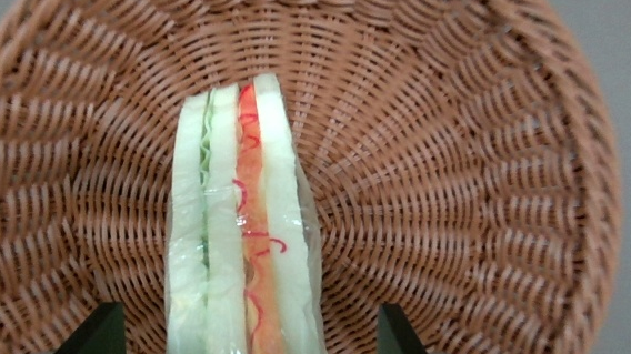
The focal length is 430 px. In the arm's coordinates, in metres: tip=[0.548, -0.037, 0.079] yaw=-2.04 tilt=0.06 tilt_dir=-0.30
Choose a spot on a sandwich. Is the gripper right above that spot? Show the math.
Sandwich: at (244, 269)
Spot straight below the gripper: (254, 311)
Gap right in the image ≈ -0.001 m
Gap up in the image ≈ 0.023 m
Image right, in the arm's axes = (cos(yaw), sin(yaw)) = (cos(-2.04), sin(-2.04)) = (-0.452, -0.892)
Image up, in the arm's axes = (-sin(yaw), cos(yaw)) = (0.892, -0.452)
Move = gap right * image right + gap up * image up = -0.001 * (-0.452, -0.892) + 0.023 * (0.892, -0.452) = (0.021, -0.010) m
New position = tip + move = (0.548, -0.037) + (0.021, -0.010) = (0.569, -0.047) m
Length of the move = sqrt(0.021^2 + (-0.010)^2) = 0.023 m
Lined up (within 0.02 m)? 0.023 >= 0.02, so no
